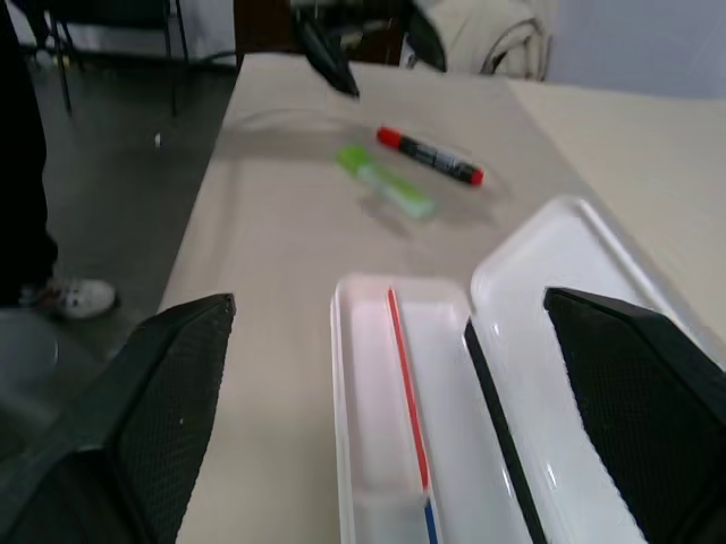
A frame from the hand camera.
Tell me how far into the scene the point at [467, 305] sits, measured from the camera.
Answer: Approx. 32 cm.
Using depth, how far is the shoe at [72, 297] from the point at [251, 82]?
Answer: Approx. 76 cm.
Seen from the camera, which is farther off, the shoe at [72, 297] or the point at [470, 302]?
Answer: The shoe at [72, 297].
